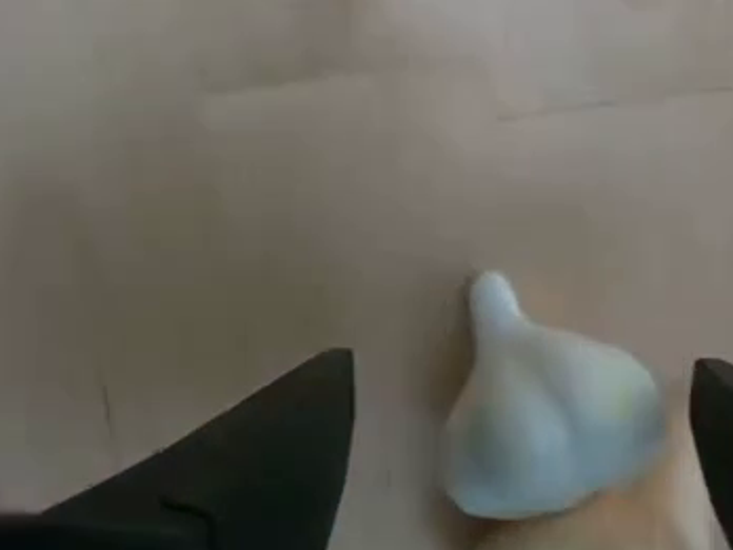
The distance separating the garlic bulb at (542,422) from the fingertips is 0.011 m.
